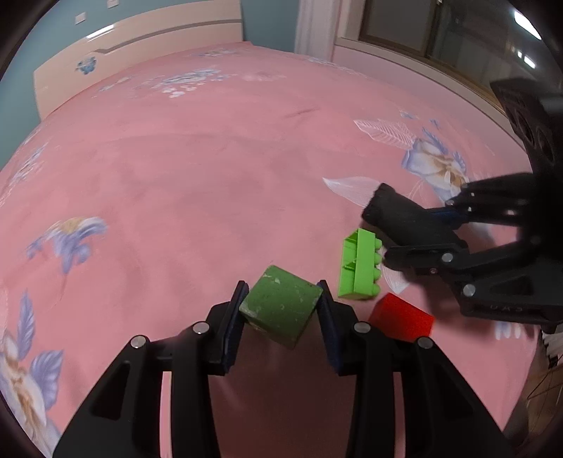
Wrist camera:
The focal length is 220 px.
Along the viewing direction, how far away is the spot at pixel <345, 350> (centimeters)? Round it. 7
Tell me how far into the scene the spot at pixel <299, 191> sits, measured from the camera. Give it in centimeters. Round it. 19
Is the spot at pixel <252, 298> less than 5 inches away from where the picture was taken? yes
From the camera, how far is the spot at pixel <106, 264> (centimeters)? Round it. 12
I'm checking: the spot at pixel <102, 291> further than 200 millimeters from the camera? no
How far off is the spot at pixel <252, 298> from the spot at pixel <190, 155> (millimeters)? 190
